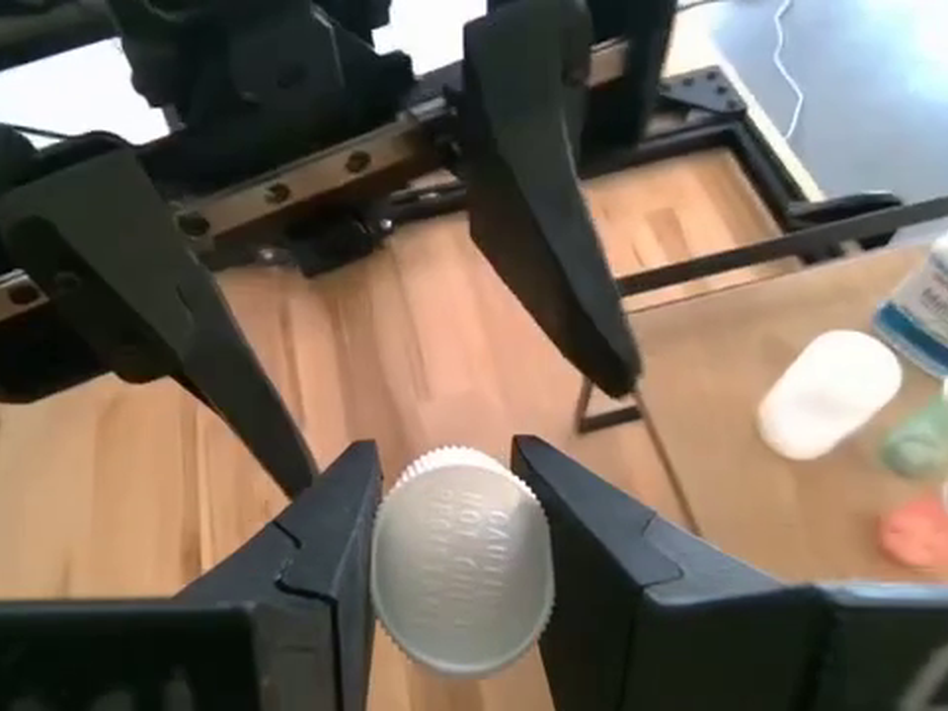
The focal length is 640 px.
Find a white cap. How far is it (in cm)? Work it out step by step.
Pixel: (828, 392)
Edges: (793, 362), (859, 427)
Size in the image = √((859 − 793)² + (427 − 362)²) = 93 px
Physical size ≈ 3.8 cm
Distance from the camera = focal length × physical size ÷ size in the image = 640 × 3.8 ÷ 93 = 26.2 cm
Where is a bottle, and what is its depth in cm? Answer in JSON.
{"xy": [463, 557], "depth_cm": 8.2}
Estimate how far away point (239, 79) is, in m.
0.139
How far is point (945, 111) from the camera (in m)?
1.620
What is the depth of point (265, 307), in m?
0.561
